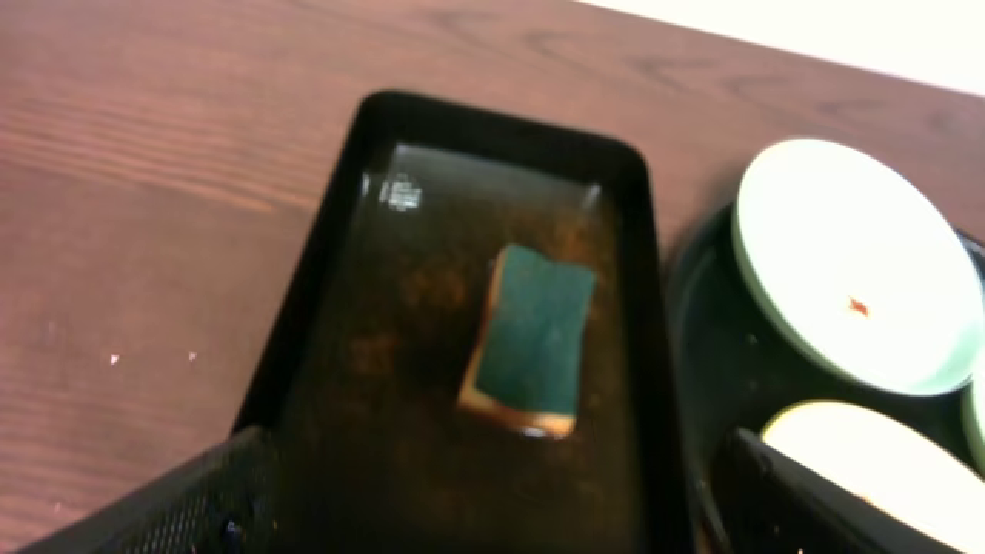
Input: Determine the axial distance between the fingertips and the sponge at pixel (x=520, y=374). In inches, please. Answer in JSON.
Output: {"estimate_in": 4.6}
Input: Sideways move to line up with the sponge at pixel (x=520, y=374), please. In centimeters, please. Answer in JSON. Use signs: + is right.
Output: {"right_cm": 1.2}
